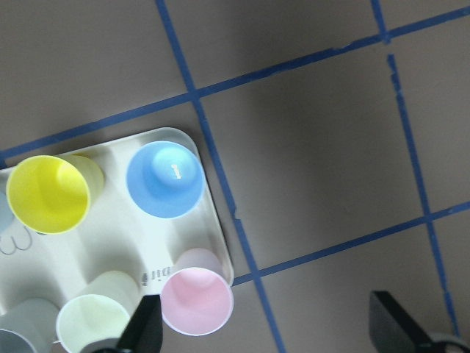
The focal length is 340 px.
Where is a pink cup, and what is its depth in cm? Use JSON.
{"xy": [196, 296], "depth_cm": 38.7}
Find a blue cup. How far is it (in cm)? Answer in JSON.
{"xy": [165, 173], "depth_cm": 38.4}
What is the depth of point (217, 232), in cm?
40.9
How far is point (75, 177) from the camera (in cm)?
37.2
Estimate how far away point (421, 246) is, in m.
0.428
